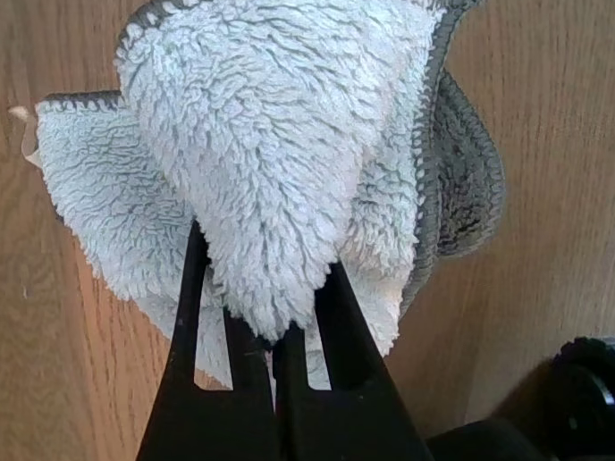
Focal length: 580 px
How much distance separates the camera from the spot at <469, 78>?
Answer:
46.4 cm.
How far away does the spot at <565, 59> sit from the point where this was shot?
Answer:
47.1 cm.
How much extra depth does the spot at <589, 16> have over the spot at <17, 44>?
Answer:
6.1 cm.
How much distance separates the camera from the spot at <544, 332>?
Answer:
57.2 cm.
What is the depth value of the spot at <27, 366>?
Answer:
52.4 cm.
